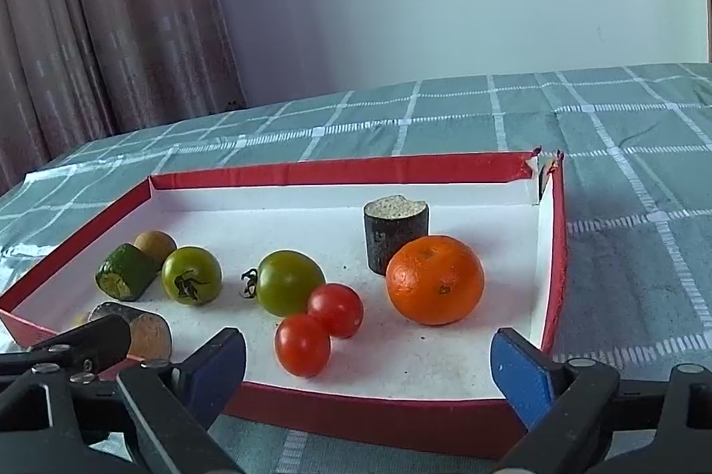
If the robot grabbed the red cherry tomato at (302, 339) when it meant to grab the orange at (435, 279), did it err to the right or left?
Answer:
left
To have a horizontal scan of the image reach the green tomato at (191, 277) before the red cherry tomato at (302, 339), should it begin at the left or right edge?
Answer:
left
